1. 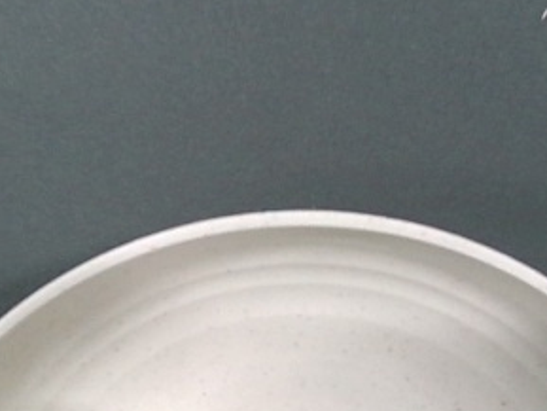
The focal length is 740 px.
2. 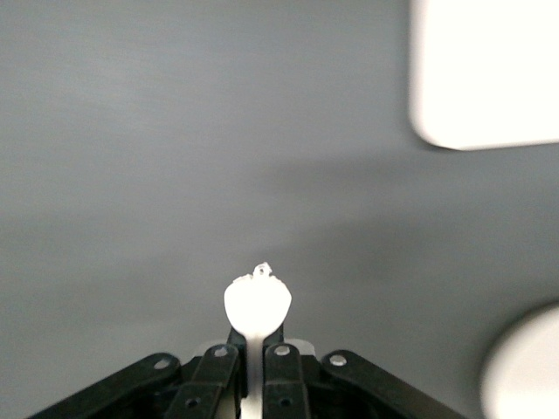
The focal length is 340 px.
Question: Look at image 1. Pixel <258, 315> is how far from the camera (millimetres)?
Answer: Approximately 173 millimeters.

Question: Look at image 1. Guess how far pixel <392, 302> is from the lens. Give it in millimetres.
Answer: It's 171 millimeters away.

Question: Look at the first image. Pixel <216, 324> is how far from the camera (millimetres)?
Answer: Somewhere near 172 millimeters.

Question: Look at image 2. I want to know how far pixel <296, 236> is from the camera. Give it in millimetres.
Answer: It's 308 millimeters away.

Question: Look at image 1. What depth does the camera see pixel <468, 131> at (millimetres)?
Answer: It's about 170 millimeters away.

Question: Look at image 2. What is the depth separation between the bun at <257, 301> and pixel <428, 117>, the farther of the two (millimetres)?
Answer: Close to 141 millimeters.

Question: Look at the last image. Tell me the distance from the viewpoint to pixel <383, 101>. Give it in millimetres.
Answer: Approximately 279 millimeters.

